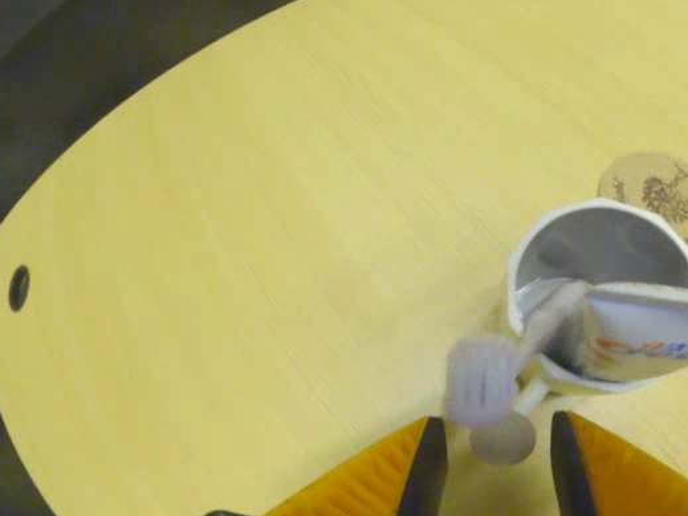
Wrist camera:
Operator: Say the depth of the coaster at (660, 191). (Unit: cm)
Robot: 19.7 centimetres
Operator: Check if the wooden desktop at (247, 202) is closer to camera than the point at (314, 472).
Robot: no
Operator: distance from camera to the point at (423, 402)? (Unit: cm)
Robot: 19.8 centimetres
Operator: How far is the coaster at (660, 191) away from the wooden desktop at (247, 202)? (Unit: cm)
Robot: 26.0 centimetres
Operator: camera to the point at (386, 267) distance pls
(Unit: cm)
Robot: 22.9 centimetres
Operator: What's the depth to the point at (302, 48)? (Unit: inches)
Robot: 12.7 inches
